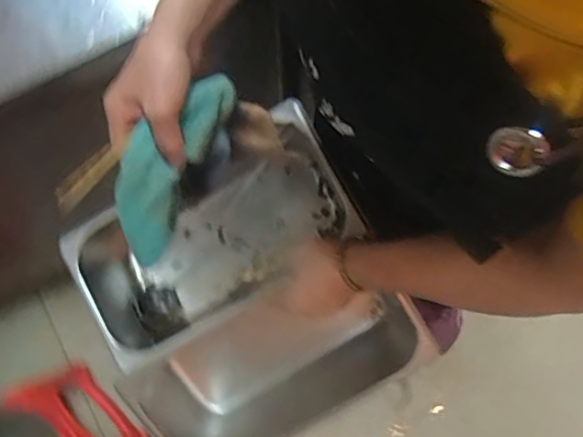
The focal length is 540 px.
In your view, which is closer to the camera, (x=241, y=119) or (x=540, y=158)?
(x=540, y=158)

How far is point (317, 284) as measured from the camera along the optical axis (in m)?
0.527

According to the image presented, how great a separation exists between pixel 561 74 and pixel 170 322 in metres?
0.568

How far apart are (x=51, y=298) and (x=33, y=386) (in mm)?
213

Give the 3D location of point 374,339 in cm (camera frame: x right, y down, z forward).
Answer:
(10.2, 14.9, 66.1)

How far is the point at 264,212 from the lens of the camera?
2.241 feet

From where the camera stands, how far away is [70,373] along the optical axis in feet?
3.904

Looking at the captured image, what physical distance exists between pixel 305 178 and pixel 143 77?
0.296 m

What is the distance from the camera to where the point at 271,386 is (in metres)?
0.690

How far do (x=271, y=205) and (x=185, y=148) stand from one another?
0.249 meters

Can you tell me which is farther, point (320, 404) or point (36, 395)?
point (36, 395)

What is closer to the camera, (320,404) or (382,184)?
(382,184)

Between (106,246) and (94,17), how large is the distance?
0.854 ft

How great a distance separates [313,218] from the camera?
671mm

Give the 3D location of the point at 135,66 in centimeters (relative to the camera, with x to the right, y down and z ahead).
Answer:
(-12.2, -11.9, 42.2)

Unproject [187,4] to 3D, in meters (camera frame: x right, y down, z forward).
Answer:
(-0.080, -0.166, 0.417)

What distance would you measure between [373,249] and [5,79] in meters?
0.414

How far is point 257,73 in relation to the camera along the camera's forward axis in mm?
632

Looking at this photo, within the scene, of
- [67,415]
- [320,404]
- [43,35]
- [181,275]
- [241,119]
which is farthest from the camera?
[67,415]

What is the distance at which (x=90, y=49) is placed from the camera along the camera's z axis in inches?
22.61

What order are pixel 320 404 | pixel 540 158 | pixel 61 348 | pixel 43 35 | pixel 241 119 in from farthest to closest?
pixel 61 348
pixel 320 404
pixel 43 35
pixel 241 119
pixel 540 158

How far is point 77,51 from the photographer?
0.571 m

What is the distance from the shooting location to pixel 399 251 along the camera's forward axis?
1.538 feet
